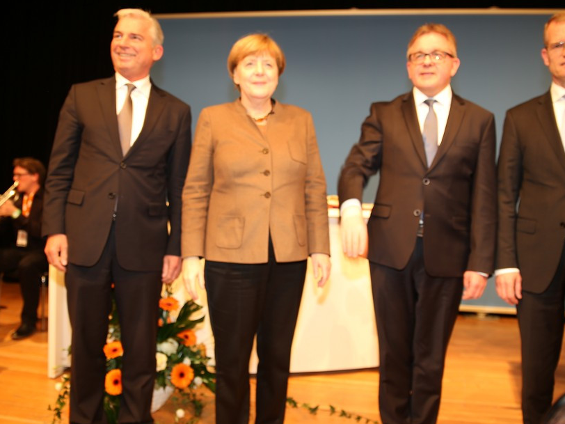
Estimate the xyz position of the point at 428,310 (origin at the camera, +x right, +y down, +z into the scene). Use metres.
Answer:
(0.56, 0.38, 2.28)

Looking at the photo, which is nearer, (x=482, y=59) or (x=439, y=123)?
(x=439, y=123)

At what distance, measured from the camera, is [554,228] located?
2161 mm

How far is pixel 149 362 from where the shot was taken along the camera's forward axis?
8.08 feet

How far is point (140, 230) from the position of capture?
2364 mm

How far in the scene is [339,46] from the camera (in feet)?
18.9

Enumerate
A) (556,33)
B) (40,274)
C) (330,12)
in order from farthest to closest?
(330,12) > (40,274) > (556,33)

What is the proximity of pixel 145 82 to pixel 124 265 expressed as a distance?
765 mm

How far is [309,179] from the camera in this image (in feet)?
7.85

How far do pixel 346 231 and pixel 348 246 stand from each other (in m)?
0.06

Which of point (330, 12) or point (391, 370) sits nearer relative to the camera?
point (391, 370)

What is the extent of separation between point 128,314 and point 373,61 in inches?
161

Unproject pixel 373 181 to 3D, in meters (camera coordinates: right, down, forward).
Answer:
(0.86, -0.29, 5.58)

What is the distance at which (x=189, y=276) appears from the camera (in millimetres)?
2229

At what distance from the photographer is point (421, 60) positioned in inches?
88.5

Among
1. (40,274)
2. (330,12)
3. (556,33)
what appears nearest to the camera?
(556,33)

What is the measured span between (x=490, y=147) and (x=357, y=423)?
151cm

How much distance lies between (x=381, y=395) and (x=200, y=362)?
3.41 ft

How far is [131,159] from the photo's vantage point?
2359 mm

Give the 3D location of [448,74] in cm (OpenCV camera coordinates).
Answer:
(64, -53, 227)

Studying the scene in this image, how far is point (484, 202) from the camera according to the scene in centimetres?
225

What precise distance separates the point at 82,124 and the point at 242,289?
0.94m

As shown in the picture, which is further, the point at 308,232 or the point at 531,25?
the point at 531,25
